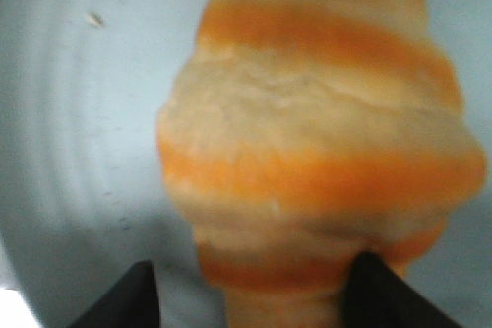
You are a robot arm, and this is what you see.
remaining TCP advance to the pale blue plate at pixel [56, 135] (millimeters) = 39
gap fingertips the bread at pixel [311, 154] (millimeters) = 38
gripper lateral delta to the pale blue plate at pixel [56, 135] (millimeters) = 59 to the left
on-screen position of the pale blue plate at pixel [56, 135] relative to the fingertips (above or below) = above
